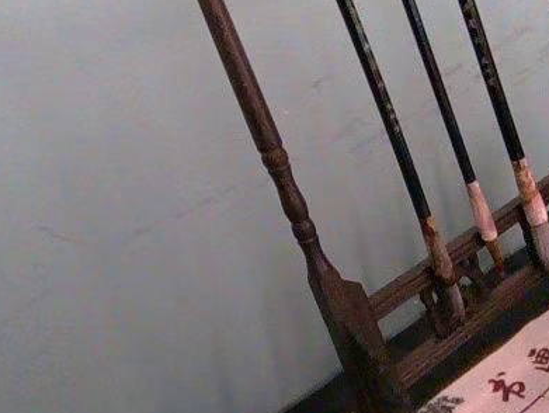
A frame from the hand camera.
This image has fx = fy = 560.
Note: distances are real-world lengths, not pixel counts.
What's the straight distance from point (183,41) over to point (176,266)?
Around 147 millimetres

How far does the camera sit from point (246,9)?
Around 360 millimetres

How far off is point (40,254) from whoever took this picture?
Around 340 millimetres

I need to know: is point (482,225) nearer the camera than point (176,266) is? (Y/N)
Y

Camera distance of point (183,41)?
Around 349 millimetres

does point (245,170) sit further than 200 millimetres away from the lens
(Y/N)
Y

Can you tell if point (25,387) is more than 500 millimetres away from the camera? (Y/N)
N

